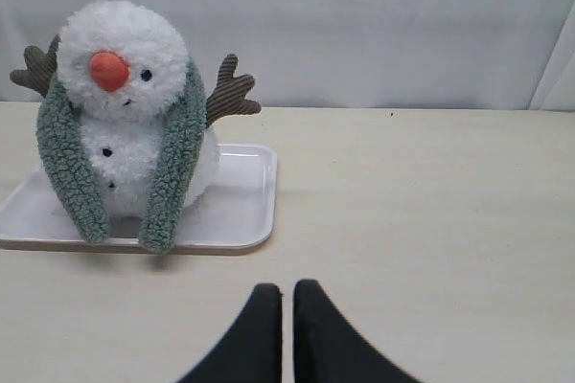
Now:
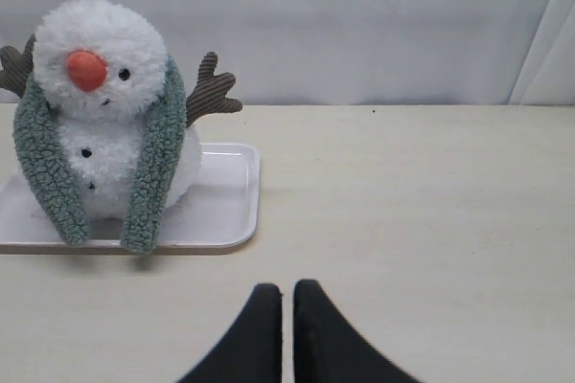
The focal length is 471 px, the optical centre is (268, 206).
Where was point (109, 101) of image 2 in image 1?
[131, 101]
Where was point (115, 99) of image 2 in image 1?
[136, 99]
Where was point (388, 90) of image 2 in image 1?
[406, 94]
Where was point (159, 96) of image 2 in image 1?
[179, 97]
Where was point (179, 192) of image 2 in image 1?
[197, 193]
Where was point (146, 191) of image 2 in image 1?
[165, 190]
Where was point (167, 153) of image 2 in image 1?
[186, 154]
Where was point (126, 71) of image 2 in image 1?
[147, 72]
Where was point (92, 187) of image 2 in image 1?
[112, 186]
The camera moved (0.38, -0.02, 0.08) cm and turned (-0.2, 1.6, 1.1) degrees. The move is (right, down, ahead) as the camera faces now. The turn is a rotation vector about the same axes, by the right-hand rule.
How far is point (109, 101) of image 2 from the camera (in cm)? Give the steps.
Match in image 1: (131, 101)
Lens distortion: small
Corrected for the turn = (131, 101) rotated by (0.2, -1.6, -1.1) degrees = (114, 101)
Disparity in x = 114 - 109 = 5 px, too small to triangulate
Depth ≈ 36.9 cm
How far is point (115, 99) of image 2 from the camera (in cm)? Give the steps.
Match in image 1: (136, 99)
Lens distortion: small
Corrected for the turn = (136, 99) rotated by (0.2, -1.6, -1.1) degrees = (120, 99)
Disparity in x = 120 - 115 = 5 px, too small to triangulate
Depth ≈ 36.8 cm
